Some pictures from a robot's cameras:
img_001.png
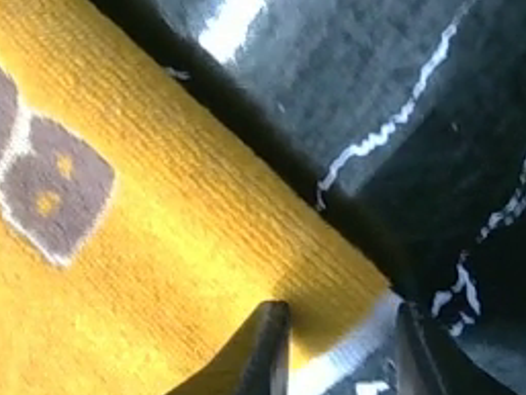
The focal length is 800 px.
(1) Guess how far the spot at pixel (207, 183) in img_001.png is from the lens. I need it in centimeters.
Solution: 15.5
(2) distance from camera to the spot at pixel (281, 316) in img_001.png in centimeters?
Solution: 13.6
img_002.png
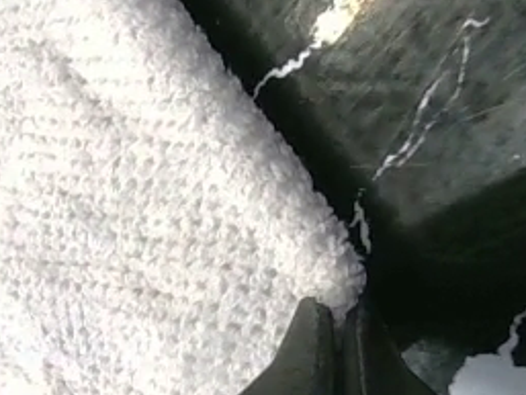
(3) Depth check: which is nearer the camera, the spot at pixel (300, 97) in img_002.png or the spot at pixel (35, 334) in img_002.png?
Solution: spot at pixel (300, 97) in img_002.png
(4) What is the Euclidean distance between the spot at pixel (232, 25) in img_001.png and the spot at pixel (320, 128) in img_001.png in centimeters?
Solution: 2.5
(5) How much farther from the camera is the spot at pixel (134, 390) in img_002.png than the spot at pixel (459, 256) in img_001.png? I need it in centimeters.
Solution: 5.1
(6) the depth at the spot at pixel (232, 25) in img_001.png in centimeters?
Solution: 14.8
